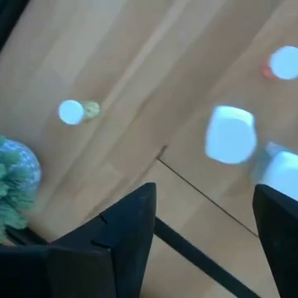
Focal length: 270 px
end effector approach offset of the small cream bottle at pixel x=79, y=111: 20 cm
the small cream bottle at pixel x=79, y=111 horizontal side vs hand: left
